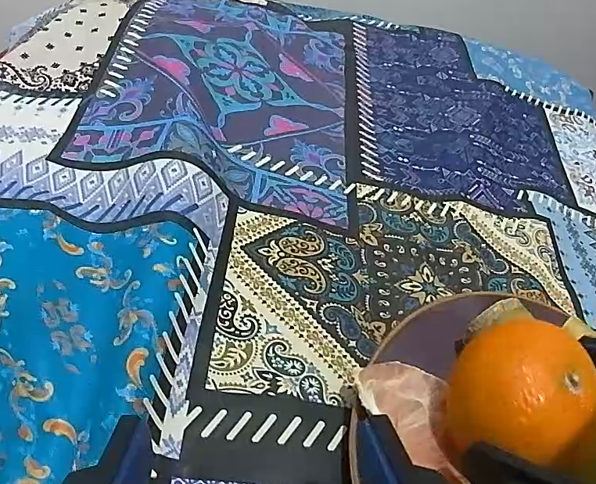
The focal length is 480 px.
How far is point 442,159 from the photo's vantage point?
36.3cm

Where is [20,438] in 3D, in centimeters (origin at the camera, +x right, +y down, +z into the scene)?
(-10.2, 7.0, 14.4)

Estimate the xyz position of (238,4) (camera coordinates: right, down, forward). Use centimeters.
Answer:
(-5.4, -24.0, 43.8)

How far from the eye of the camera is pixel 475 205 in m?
0.334

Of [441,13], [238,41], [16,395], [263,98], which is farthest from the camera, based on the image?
[441,13]

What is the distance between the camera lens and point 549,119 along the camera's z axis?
0.445m

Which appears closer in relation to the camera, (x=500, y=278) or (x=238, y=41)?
(x=500, y=278)

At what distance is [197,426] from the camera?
174mm

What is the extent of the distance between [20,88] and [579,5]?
5.169 feet

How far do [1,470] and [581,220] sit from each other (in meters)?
0.432

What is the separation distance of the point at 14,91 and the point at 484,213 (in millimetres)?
346

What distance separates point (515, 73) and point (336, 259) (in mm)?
364

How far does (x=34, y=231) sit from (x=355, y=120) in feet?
0.848

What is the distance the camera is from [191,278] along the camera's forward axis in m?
0.213

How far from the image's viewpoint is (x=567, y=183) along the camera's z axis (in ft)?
1.287

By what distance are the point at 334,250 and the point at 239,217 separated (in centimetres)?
5.6

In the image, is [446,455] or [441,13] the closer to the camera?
[446,455]

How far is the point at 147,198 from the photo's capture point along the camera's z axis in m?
0.232

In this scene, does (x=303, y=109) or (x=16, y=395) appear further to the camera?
(x=303, y=109)

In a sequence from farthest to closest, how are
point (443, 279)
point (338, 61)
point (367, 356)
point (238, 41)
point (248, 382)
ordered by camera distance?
point (338, 61)
point (238, 41)
point (443, 279)
point (367, 356)
point (248, 382)

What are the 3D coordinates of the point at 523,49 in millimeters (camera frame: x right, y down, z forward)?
(714, -622, 1317)

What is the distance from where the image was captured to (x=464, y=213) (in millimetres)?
323

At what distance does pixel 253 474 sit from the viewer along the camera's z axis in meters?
0.163
